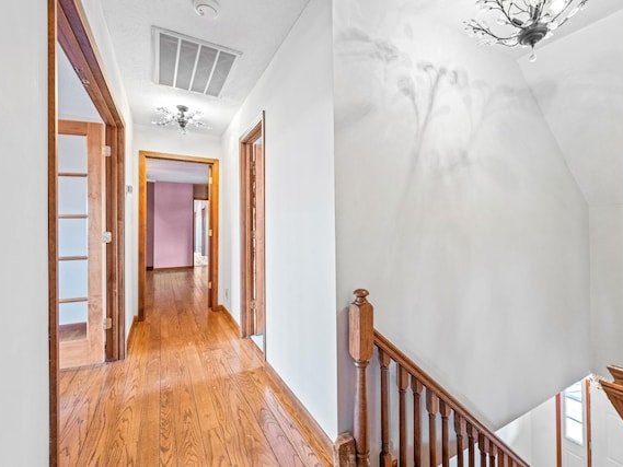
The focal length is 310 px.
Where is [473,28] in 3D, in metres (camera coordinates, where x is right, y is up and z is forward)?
(0.85, 1.08, 1.59)

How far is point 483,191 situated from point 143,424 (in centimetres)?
268

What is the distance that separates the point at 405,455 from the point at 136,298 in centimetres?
340

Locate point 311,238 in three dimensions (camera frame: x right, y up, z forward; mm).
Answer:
(2, -32, 1821)

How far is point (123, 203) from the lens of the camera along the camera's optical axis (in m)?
2.75

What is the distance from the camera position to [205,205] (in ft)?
33.9

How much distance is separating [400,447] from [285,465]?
62 centimetres

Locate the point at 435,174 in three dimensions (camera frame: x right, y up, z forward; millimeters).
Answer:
(793, 379, 1941)

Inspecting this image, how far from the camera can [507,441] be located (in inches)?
149

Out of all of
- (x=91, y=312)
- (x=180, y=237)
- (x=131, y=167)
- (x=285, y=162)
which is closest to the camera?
(x=285, y=162)

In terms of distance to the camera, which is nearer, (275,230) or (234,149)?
(275,230)

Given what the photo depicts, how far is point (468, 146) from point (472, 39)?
76 cm

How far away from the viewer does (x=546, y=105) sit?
2.50 m

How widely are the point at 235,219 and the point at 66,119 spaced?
1674 mm

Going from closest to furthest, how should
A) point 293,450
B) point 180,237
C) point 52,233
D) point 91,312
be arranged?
point 52,233 < point 293,450 < point 91,312 < point 180,237

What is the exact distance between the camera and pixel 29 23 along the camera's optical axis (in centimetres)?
85

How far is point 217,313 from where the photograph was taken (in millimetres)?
4137

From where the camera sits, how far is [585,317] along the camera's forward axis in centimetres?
286

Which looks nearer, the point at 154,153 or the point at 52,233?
the point at 52,233

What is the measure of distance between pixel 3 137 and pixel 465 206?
223 centimetres

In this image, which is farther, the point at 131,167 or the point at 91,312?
the point at 131,167

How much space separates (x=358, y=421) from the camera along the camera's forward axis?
1515 mm

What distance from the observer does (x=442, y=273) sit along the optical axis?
6.41 ft
